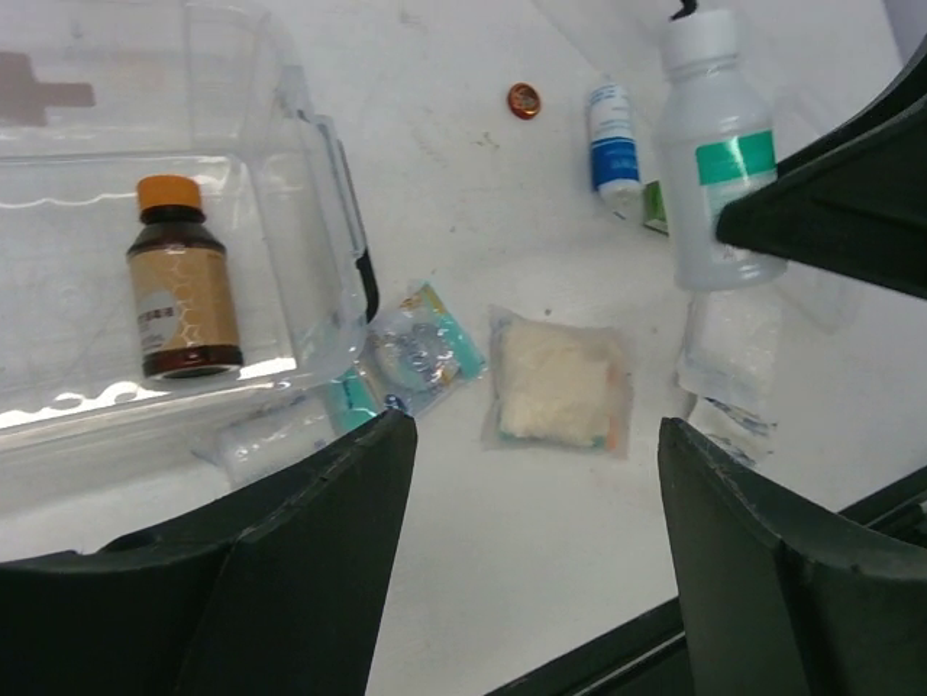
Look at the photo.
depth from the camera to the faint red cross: 31.2 centimeters
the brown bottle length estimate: 10.1 centimeters
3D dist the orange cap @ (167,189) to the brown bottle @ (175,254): 3.8 centimeters
